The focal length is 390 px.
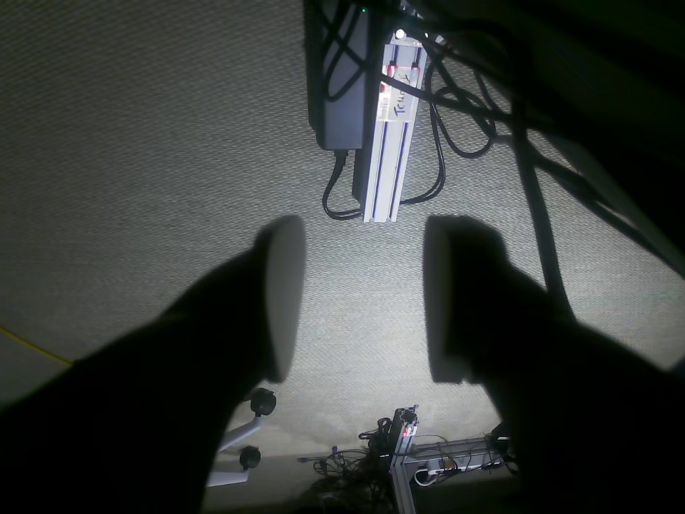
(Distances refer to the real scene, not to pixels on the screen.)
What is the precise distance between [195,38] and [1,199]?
0.295m

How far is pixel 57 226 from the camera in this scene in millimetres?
484

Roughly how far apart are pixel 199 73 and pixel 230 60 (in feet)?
0.111

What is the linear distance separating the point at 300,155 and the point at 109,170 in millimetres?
206

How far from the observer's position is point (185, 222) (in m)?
0.485

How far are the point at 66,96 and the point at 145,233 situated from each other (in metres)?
0.162

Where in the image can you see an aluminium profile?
(393, 135)

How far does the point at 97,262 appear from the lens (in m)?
0.519

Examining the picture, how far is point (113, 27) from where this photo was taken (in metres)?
0.357

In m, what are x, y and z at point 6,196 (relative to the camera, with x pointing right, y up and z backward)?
(-0.369, 0.066, -0.457)

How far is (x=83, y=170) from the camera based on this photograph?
44.0 centimetres

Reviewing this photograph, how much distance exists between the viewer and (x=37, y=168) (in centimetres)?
43.8

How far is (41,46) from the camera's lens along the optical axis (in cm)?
36.5

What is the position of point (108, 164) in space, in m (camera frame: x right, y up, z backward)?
(-0.248, 0.099, -0.437)

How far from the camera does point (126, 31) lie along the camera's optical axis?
359 mm
